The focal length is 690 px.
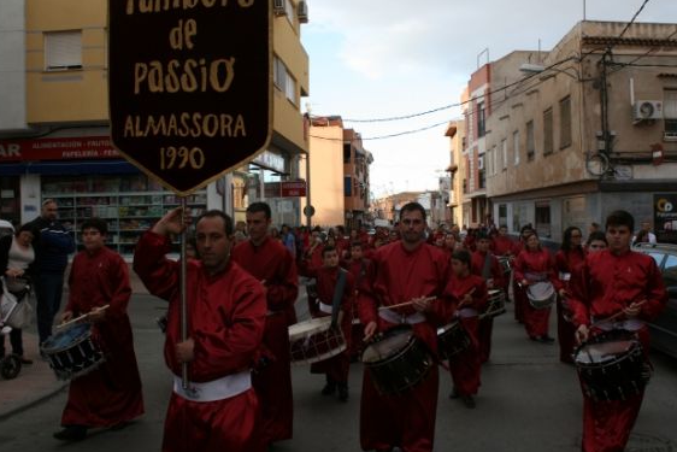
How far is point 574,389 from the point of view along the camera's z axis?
7.23 m

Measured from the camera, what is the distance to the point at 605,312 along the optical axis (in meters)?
5.10

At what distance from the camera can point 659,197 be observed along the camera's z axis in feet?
62.8

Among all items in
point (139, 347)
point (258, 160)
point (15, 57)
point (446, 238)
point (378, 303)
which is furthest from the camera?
point (258, 160)

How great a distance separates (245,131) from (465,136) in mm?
44675

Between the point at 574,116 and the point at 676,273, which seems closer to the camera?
the point at 676,273

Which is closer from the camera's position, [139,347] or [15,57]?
[139,347]

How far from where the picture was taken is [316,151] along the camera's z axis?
188 feet

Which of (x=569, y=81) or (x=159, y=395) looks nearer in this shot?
(x=159, y=395)

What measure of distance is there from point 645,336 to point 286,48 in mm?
21011

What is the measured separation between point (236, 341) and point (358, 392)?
14.4 feet

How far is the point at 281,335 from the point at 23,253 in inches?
172

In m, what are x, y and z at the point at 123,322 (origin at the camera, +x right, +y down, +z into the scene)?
(-1.85, 0.83, 5.99)

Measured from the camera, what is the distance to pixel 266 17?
3783 millimetres

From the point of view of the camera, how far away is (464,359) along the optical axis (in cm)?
693

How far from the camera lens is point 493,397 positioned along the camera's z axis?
7.02 metres

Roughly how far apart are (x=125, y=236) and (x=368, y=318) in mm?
17295

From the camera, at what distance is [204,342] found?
3225 millimetres

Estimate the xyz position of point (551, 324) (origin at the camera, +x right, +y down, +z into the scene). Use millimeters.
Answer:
(3777, 1754, 12195)

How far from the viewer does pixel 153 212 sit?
816 inches

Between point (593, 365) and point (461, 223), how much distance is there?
46809mm

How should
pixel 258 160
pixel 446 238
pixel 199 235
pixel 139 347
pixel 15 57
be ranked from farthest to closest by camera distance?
1. pixel 258 160
2. pixel 15 57
3. pixel 446 238
4. pixel 139 347
5. pixel 199 235

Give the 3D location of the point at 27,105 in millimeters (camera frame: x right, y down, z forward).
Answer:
(-8748, -3387, 19444)
